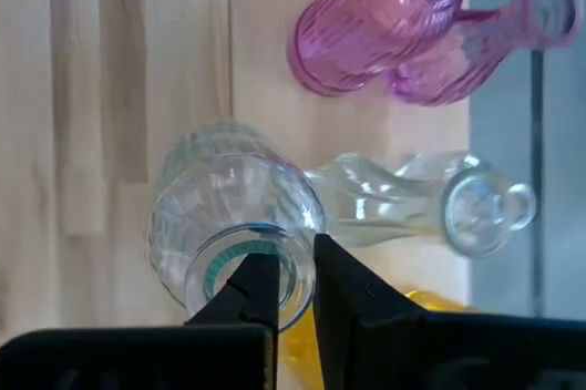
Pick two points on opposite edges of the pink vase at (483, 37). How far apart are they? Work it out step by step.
Actual span: about 3.4 cm
Endpoints: (469, 11), (497, 64)
Apparent span = sqrt((497 - 469)^2 + (64 - 11)^2) = 60 px
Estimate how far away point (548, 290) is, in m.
1.610
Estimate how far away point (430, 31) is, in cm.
17.4
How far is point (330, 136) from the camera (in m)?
0.260
